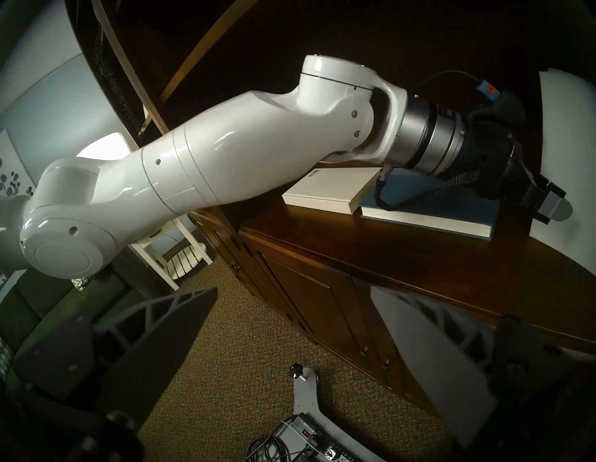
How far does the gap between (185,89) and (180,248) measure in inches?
94.04

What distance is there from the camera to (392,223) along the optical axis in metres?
0.428

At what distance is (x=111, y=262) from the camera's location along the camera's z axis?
5.115 ft

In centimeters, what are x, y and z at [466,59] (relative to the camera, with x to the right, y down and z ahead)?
(27.8, -27.4, 28.8)

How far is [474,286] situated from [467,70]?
1.115 feet

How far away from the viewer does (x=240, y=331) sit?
135.2 cm

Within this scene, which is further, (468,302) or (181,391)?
(181,391)

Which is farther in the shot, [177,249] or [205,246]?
[177,249]

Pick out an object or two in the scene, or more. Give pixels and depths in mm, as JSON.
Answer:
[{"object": "blue book", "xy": [452, 205], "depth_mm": 355}]

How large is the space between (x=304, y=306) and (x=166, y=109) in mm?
675

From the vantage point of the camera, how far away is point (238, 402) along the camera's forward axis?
100.5 centimetres

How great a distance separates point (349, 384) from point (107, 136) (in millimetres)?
2118

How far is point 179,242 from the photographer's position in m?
2.648

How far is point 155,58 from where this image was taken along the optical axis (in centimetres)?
46.0

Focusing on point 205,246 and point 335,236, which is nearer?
point 335,236

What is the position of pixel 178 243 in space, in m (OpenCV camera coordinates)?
(-1.373, 0.173, 2.630)

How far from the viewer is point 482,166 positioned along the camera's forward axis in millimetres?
195

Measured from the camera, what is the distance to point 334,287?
1.491 feet
